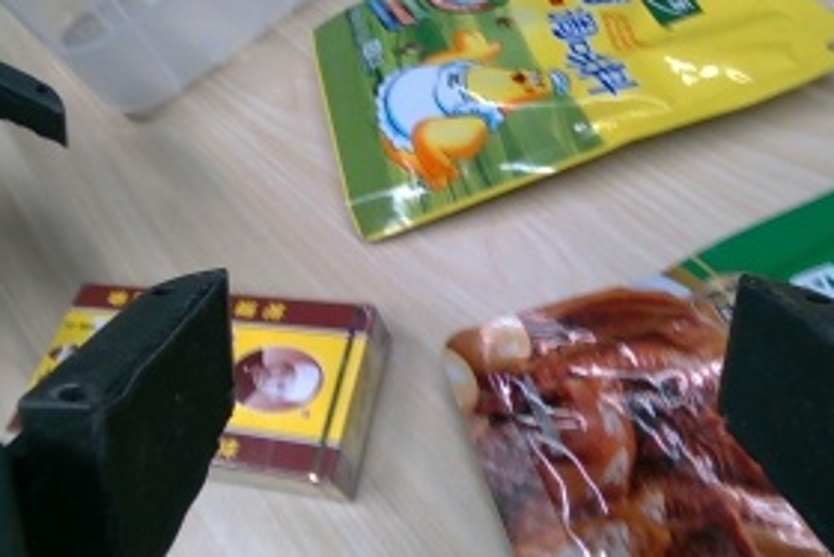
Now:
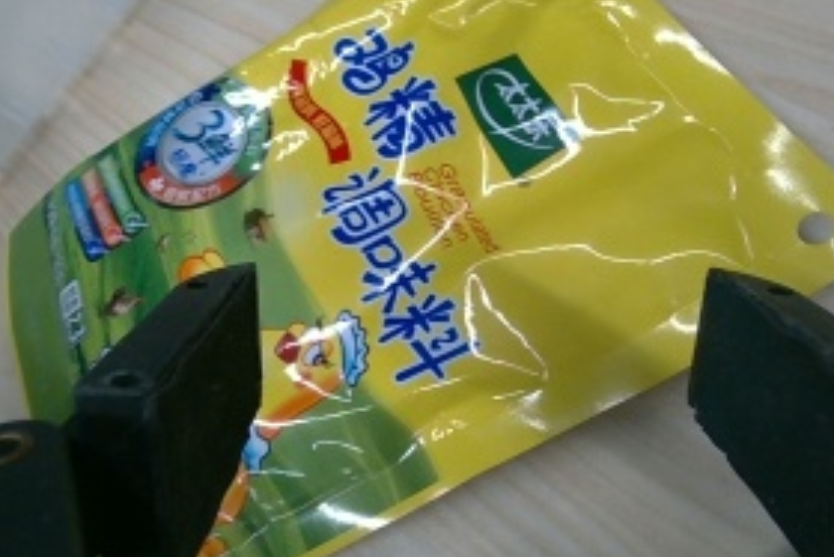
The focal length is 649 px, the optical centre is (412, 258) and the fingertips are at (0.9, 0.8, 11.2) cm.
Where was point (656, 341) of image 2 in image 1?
[742, 92]
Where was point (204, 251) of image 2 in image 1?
[471, 30]
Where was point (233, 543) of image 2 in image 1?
[466, 173]
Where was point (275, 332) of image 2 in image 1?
[511, 70]
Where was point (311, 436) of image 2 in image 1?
[531, 115]
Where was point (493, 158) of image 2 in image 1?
[650, 15]
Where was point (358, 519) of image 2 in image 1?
[548, 166]
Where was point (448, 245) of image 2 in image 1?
[620, 48]
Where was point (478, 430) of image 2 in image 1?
[632, 122]
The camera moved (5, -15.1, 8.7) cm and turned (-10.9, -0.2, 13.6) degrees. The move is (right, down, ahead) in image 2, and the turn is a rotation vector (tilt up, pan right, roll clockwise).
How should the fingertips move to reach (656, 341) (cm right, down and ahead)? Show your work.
Same point in image 1: (742, 92)
Lens distortion: small
With the camera's turn undone = (742, 92) rotated by (10.9, 0.2, -13.6) degrees = (705, -130)
Shift in y = -130 - 341 = -471 px
Pixels from centre = -130 - 258 = -388 px
Depth = (focal length × move down - pixels from centre × move ahead) / shift = (649 × (-15.1) - (-388) × 8.7) / (-471) = (-9799.9 - (-3375.6)) / (-471) = -6424.3 / (-471) = 13.6 cm
Right of the camera = (x - centre x) × depth / focal length = (656 - 412) × 13.6 / 649 = 5.1 cm
Down from the camera = (y - centre y) × depth / focal length = (341 - 258) × 13.6 / 649 = 1.7 cm
From the fingertips = (right, down, depth) - fingertips = (5.1, 1.7, 13.6) - (0.9, 0.8, 11.2) = (4.2, 0.9, 2.4) cm
Would the fingertips close on that exact spot? no
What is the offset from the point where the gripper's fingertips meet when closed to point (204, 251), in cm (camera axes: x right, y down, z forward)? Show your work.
Same point in image 1: (471, 30)
Lens distortion: small
With the camera's turn undone = (471, 30) rotated by (10.9, 0.2, -13.6) degrees = (403, -128)
Shift in y = -128 - 251 = -379 px
Pixels from centre = -128 - 258 = -386 px
Depth = (focal length × move down - pixels from centre × move ahead) / shift = (649 × (-15.1) - (-386) × 8.7) / (-379) = (-9799.9 - (-3358.2)) / (-379) = -6441.7 / (-379) = 17.0 cm
Right of the camera = (x - centre x) × depth / focal length = (204 - 412) × 17.0 / 649 = -5.4 cm
Down from the camera = (y - centre y) × depth / focal length = (251 - 258) × 17.0 / 649 = -0.2 cm
From the fingertips = (right, down, depth) - fingertips = (-5.4, -0.2, 17.0) - (0.9, 0.8, 11.2) = (-6.3, -1.0, 5.8) cm
Would the fingertips close on that exact spot? no
